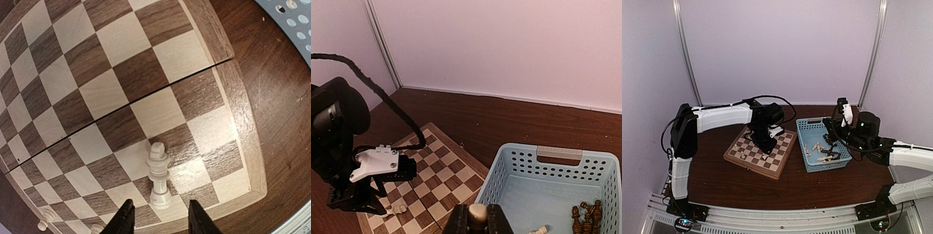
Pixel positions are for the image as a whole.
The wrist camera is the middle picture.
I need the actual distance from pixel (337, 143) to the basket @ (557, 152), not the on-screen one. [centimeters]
~31.8 cm

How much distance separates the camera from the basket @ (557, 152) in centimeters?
~29.8 cm

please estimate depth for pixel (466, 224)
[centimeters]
~7.4 cm

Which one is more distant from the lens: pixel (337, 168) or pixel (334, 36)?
pixel (334, 36)

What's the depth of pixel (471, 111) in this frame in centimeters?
~59.8 cm

